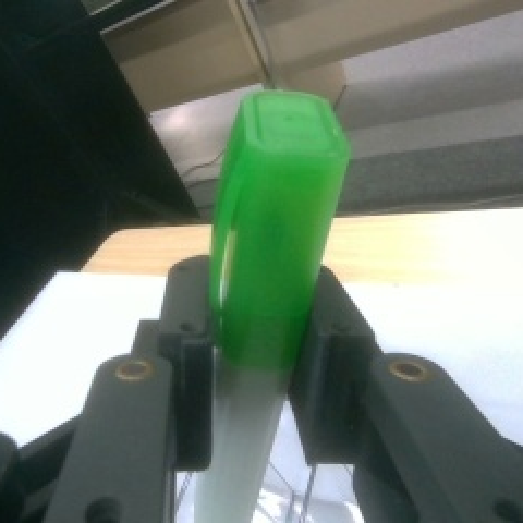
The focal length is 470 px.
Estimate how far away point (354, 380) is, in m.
0.077
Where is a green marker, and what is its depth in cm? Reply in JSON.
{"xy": [286, 157], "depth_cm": 6.8}
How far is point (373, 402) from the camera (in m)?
0.069
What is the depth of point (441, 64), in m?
1.915
